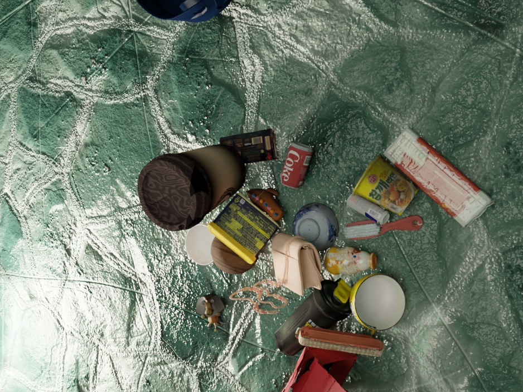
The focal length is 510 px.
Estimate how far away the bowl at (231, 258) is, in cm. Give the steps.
Edge pixels: (212, 241), (250, 269)
Actual size across the line of sight ≈ 11.3 cm
Size in the image = √((250 − 212)² + (269 − 241)²) = 47 px
Distance = focal length × actual size ÷ size in the image = 510 × 11.3 ÷ 47 = 122.6 cm
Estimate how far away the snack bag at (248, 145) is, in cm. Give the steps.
Edge pixels: (219, 143), (274, 133)
Actual size across the line of sight ≈ 13.5 cm
Size in the image = √((274 − 219)² + (143 − 133)²) = 56 px
Distance = focal length × actual size ÷ size in the image = 510 × 13.5 ÷ 56 = 122.9 cm
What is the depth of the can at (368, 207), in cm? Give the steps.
Edge pixels: (348, 198), (388, 220)
Actual size across the line of sight ≈ 9.8 cm
Size in the image = √((388 − 348)² + (220 − 198)²) = 46 px
Distance = focal length × actual size ÷ size in the image = 510 × 9.8 ÷ 46 = 108.7 cm
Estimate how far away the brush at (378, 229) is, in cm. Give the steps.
Edge pixels: (343, 232), (423, 223)
Actual size across the line of sight ≈ 17.1 cm
Size in the image = √((423 − 343)² + (232 − 223)²) = 81 px
Distance = focal length × actual size ÷ size in the image = 510 × 17.1 ÷ 81 = 107.7 cm
